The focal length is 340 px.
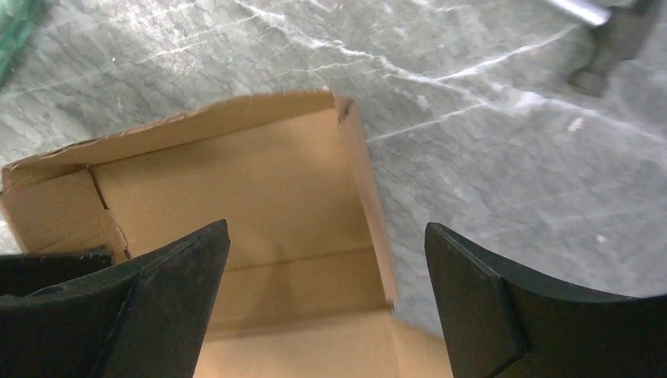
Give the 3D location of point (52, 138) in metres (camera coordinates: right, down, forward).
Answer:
(-0.181, -0.031, 0.213)

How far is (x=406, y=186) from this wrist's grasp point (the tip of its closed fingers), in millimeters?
76

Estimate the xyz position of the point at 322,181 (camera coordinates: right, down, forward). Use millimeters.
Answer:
(-10, -3, 204)

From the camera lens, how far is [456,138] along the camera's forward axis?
19.4 cm

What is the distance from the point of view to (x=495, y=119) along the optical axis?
18.9 cm

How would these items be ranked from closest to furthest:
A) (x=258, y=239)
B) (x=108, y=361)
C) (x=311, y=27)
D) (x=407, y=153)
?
(x=108, y=361)
(x=311, y=27)
(x=407, y=153)
(x=258, y=239)

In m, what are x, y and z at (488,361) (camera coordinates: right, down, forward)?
(0.038, 0.045, 0.087)

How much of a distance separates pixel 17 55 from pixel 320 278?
219 millimetres

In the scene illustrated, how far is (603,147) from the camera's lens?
0.190m

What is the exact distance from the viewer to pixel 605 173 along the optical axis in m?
0.195

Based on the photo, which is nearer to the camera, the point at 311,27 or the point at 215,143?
the point at 311,27

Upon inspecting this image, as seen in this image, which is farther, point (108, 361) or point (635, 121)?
point (635, 121)

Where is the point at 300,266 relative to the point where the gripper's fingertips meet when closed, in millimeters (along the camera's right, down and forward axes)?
(-19, 32, 70)

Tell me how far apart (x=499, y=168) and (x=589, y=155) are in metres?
0.050

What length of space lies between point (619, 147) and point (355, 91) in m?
0.152

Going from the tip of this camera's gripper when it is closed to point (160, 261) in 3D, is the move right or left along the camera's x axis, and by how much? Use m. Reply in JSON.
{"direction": "left", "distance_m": 0.045}

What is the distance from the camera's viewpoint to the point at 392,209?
213 mm

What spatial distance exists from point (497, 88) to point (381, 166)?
0.249ft

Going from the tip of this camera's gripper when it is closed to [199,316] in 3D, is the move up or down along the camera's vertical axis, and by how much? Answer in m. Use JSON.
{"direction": "down", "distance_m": 0.026}

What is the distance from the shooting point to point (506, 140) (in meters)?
0.193

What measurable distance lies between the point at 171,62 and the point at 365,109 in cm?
11.2

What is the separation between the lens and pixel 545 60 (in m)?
0.176

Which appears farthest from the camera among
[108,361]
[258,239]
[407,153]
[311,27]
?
[258,239]

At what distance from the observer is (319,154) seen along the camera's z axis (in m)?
0.198

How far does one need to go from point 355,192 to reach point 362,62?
7.3 cm

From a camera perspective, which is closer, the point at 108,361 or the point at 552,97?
the point at 108,361

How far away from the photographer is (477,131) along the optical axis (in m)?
0.192
